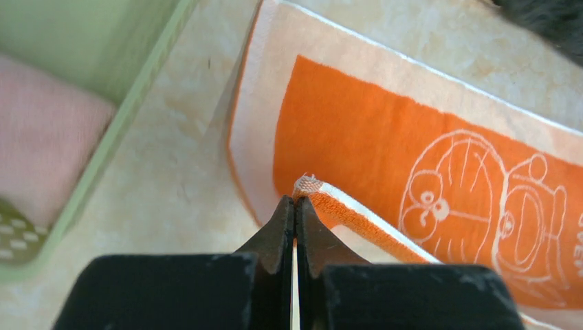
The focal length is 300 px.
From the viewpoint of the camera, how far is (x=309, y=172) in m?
0.322

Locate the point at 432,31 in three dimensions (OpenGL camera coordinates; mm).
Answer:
(178, 174, -383)

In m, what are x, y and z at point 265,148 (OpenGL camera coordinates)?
(-0.031, 0.017, -0.303)

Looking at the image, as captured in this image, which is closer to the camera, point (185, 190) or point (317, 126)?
point (185, 190)

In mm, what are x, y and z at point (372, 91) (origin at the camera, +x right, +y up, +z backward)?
(90, 86, -350)

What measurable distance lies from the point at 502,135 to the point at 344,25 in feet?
0.947

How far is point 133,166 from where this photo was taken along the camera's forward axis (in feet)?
0.853

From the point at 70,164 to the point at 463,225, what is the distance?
438mm

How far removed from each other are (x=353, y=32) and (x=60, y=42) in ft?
0.925

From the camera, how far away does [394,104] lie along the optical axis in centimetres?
36.1

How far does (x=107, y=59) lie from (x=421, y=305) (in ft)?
0.987

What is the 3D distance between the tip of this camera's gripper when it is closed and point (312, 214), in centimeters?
3.3

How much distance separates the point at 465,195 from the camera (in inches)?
15.91

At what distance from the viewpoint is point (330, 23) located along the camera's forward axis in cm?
33.0

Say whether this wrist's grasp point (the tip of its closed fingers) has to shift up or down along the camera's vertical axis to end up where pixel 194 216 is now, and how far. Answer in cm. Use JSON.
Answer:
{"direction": "down", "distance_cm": 2.9}

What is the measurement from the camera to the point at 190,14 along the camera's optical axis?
0.277 metres

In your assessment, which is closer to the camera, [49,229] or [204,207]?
[49,229]

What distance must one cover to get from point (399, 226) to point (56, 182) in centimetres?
33.7

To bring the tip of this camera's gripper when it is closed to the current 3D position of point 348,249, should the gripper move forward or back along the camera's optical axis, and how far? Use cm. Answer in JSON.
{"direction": "back", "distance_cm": 6.5}

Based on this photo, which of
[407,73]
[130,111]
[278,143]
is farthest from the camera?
[407,73]

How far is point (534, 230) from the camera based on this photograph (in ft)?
1.508

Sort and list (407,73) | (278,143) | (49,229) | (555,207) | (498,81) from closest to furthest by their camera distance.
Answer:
1. (49,229)
2. (278,143)
3. (407,73)
4. (498,81)
5. (555,207)

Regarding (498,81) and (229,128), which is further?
(498,81)

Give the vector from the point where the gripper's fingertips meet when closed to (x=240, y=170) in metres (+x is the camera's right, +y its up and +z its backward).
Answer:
(-0.055, 0.014, -0.141)

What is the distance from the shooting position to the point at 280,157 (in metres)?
0.310

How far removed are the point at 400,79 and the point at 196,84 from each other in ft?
0.786

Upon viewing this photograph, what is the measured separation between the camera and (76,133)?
187 millimetres
